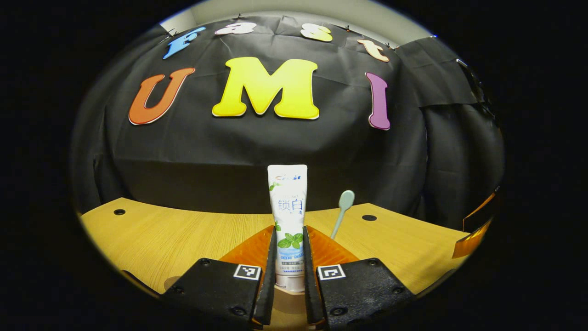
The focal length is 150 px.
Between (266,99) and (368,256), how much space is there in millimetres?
565

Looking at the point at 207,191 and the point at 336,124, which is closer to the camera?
the point at 207,191

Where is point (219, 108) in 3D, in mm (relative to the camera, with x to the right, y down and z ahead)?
(-234, -218, 387)

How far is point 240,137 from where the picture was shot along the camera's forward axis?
1.352ft

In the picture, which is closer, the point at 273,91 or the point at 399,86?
the point at 273,91

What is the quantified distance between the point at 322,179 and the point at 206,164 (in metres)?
0.384

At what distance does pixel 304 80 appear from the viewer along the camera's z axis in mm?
434

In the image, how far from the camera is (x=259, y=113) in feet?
1.379

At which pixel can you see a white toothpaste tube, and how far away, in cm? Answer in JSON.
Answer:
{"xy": [287, 193], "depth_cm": 12.5}

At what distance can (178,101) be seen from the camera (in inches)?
13.31

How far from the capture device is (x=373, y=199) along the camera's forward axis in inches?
23.66

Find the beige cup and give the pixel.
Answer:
[288, 295]

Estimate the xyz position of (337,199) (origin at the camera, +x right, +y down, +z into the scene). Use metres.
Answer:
(0.172, 0.138, 0.548)

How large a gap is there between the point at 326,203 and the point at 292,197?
1.476ft

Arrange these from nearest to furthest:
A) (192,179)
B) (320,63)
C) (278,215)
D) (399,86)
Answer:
(278,215), (192,179), (320,63), (399,86)

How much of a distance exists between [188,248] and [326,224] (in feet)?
1.244

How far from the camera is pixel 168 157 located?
33.9 centimetres

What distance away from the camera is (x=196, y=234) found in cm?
25.7

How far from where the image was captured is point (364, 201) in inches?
23.32
